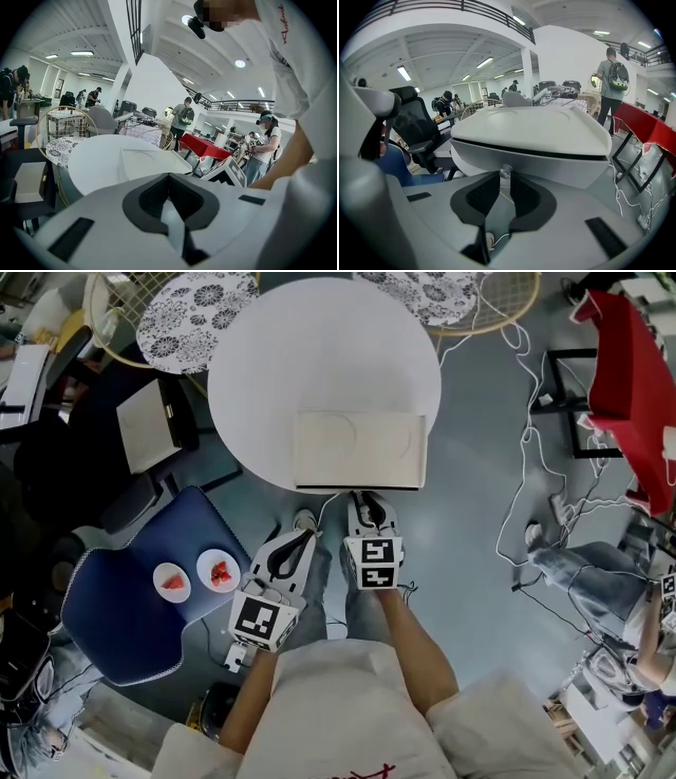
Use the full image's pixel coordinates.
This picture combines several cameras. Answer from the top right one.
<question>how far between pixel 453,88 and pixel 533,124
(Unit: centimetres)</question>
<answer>The distance is about 685.6 cm.</answer>
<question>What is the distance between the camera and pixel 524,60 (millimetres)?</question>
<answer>Its depth is about 2187 mm.</answer>
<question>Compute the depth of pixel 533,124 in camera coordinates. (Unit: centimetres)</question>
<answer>I'd estimate 12.2 cm.</answer>
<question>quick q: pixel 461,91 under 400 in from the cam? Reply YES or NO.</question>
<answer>YES</answer>
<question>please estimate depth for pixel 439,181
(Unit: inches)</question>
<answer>Approximately 14.2 in.</answer>
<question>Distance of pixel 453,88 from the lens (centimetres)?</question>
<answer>About 474.2 cm from the camera.</answer>
